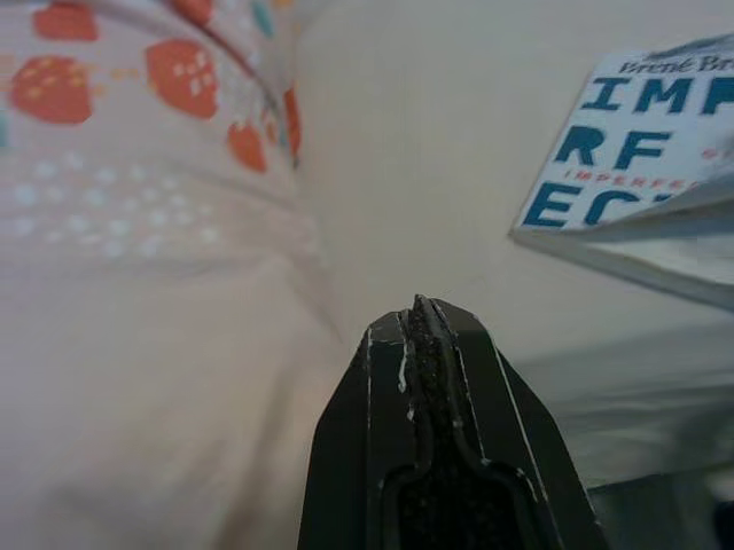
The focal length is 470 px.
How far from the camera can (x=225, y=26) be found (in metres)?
0.193

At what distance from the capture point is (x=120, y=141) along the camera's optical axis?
145 millimetres

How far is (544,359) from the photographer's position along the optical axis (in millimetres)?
180

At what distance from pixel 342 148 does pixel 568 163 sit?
0.120 m

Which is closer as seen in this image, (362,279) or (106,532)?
(106,532)

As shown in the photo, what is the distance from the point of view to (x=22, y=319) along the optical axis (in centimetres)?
11.7

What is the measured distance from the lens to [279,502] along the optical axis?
0.372ft

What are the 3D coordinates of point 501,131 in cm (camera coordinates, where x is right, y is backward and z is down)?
(7.0, -24.4, -7.9)

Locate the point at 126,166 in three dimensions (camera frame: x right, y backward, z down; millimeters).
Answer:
(-79, -142, -35)

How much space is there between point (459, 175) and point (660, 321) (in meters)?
0.112

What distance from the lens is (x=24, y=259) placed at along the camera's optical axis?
12.3cm

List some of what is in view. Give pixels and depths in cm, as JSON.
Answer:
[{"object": "book", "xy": [643, 159], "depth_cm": 21.9}]

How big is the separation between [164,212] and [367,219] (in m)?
0.105

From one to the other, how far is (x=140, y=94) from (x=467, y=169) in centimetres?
15.2

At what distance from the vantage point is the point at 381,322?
9.1 cm

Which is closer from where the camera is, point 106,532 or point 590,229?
point 106,532

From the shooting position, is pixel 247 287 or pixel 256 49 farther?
pixel 256 49

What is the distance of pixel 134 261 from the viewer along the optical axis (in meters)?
0.131
